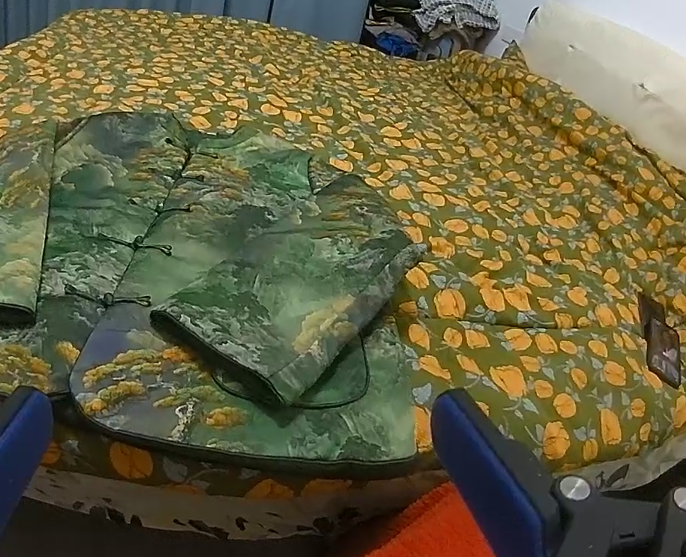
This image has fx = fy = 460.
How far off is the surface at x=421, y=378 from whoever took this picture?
44.4 cm
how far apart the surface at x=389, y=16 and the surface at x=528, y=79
137.8 cm
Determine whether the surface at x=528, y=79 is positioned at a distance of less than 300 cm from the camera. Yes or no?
Yes
